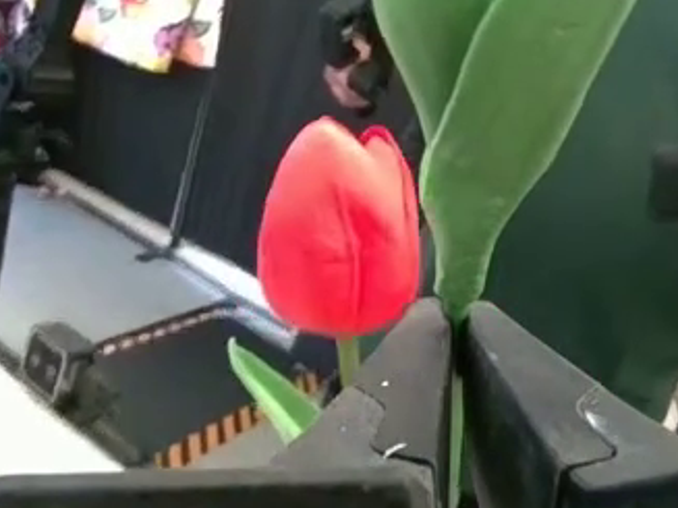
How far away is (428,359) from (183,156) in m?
2.769

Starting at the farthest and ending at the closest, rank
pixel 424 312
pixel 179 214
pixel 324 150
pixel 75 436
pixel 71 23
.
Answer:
pixel 179 214, pixel 71 23, pixel 75 436, pixel 324 150, pixel 424 312

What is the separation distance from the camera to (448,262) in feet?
0.303

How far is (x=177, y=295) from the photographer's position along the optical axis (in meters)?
2.529

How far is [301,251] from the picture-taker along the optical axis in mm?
142

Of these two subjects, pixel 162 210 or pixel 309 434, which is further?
pixel 162 210

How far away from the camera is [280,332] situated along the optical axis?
251.0 cm

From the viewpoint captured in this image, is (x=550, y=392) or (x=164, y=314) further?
(x=164, y=314)

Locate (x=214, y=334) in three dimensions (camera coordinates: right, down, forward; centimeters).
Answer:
(-41.9, 27.4, 235.7)

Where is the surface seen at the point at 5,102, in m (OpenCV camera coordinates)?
(-0.427, -0.196, 0.886)

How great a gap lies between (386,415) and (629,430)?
24 millimetres

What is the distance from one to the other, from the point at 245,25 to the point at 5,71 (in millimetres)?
1682

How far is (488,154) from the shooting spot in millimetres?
79

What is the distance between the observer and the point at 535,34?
0.067 m

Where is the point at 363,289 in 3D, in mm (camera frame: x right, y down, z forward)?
(5, 7, 140)

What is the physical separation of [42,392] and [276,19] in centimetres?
209.3

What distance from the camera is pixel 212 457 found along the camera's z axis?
5.901ft

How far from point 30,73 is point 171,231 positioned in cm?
204.4

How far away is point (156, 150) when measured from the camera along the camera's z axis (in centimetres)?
280.0

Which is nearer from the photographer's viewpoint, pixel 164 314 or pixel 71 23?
pixel 71 23

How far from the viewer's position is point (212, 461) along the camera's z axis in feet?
5.845

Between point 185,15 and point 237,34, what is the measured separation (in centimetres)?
19.2

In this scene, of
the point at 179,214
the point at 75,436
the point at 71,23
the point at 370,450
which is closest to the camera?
the point at 370,450
